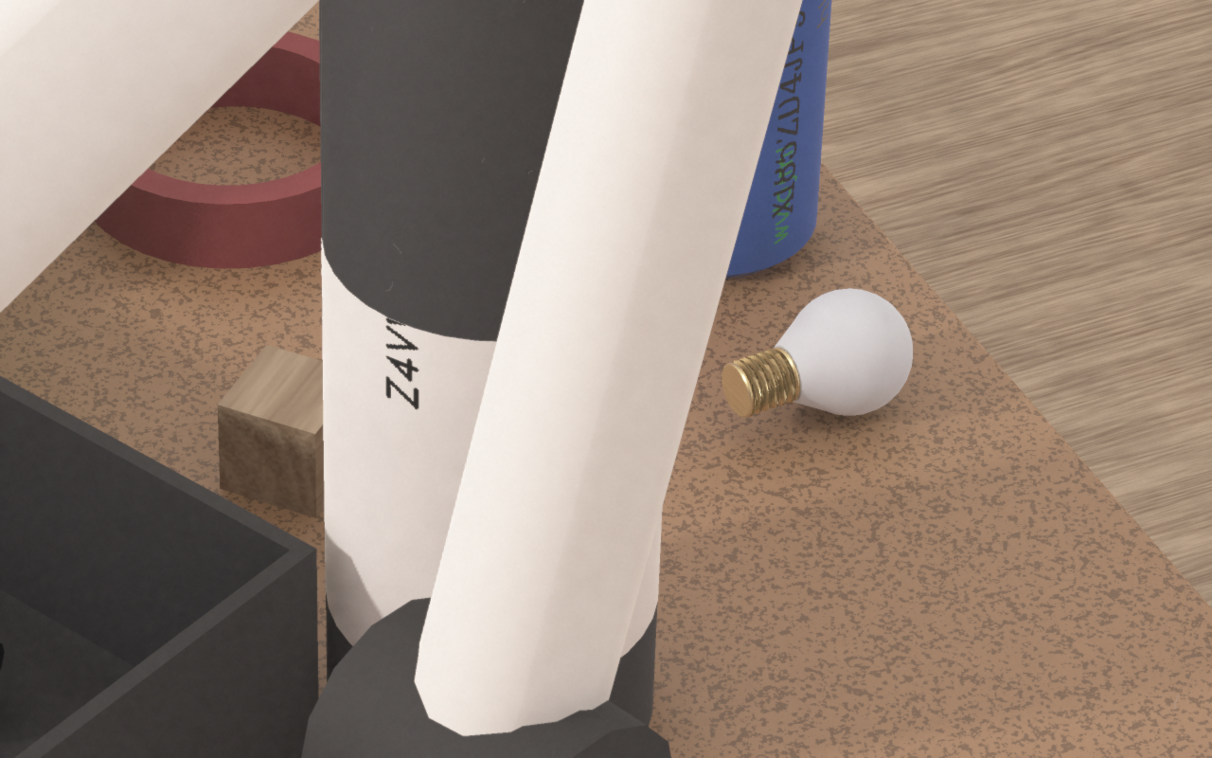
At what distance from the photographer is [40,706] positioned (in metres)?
1.259

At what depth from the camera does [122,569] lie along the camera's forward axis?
125.3cm

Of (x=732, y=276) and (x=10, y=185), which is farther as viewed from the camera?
(x=732, y=276)

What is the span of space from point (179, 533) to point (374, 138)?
0.158 metres

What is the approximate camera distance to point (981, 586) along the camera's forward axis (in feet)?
4.309

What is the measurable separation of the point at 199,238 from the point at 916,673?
273 millimetres

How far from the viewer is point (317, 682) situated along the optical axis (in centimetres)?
123.0

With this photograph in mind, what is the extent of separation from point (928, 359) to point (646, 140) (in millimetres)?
402

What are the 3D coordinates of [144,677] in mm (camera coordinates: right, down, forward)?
(-114, 74, 1161)

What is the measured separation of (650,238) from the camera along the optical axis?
3.321ft

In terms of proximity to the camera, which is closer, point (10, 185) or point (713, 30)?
point (10, 185)

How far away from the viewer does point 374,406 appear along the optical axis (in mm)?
1168

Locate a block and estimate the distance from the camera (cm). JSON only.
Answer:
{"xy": [275, 432], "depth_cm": 131.6}

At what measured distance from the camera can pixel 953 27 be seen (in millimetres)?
2866

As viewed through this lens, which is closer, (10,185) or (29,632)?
(10,185)

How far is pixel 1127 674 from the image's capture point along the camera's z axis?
1.286 meters

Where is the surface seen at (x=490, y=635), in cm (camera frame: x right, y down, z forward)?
(-2.6, 5.7, 105.5)

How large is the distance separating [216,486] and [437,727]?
283 millimetres
